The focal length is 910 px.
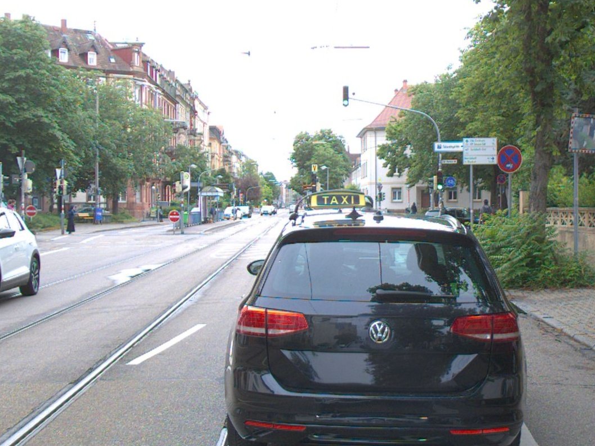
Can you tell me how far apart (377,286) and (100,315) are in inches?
352

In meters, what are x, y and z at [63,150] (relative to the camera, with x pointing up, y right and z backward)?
(4.60, -15.52, -61.54)

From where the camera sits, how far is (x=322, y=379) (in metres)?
4.61

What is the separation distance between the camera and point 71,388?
26.1 feet

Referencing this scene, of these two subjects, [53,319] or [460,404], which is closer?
[460,404]

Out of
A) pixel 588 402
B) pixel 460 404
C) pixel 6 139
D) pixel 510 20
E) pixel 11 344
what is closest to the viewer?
pixel 460 404

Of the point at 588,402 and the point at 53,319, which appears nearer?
the point at 588,402

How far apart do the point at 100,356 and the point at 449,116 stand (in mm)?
48618

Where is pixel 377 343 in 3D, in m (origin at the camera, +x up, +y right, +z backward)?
(-0.59, 0.41, -4.67)

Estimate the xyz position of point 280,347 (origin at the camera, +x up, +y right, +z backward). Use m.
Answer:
(-0.62, -0.08, -4.78)

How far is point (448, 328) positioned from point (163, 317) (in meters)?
8.36

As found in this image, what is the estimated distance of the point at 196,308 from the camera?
1377cm

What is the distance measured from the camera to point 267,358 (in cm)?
472

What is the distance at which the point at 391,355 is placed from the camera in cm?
457

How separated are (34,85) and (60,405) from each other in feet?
183

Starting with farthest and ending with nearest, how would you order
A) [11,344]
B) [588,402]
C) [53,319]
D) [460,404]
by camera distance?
[53,319]
[11,344]
[588,402]
[460,404]

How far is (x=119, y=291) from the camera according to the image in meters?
16.8

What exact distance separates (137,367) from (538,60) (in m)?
13.0

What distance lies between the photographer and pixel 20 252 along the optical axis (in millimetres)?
15258

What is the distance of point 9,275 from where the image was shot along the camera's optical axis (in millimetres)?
14636

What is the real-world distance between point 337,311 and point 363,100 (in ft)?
114

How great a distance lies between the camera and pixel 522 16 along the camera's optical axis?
1804cm

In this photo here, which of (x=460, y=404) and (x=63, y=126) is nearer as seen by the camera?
(x=460, y=404)
